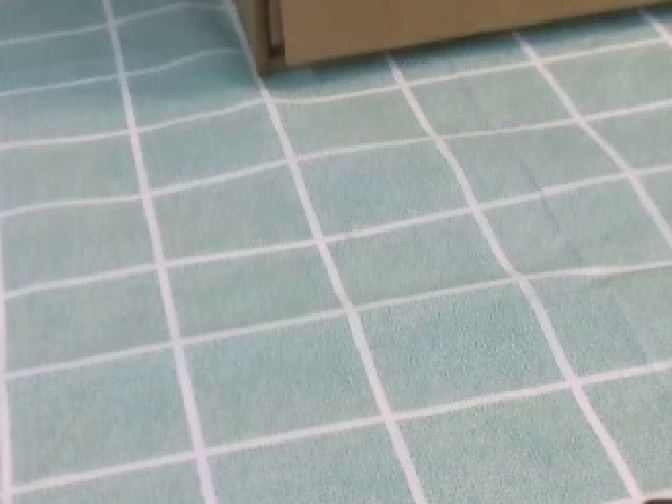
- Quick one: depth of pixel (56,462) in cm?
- Roughly 29.5 centimeters
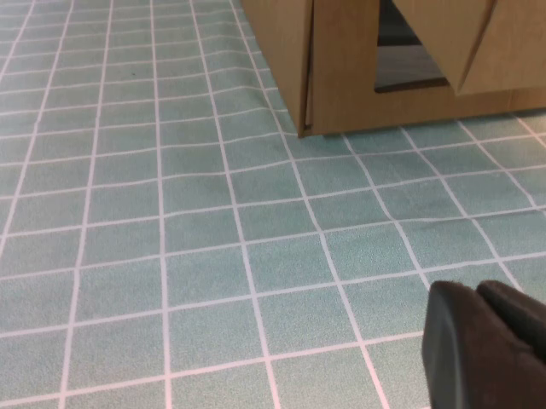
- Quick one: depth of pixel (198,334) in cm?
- Roughly 25.9 centimeters
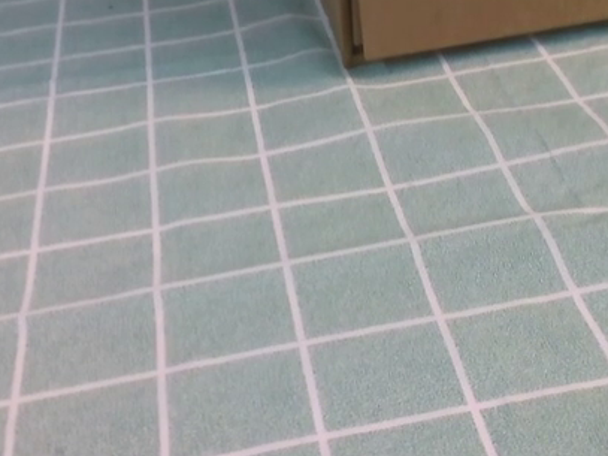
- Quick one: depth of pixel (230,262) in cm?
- Roughly 33.6 centimeters
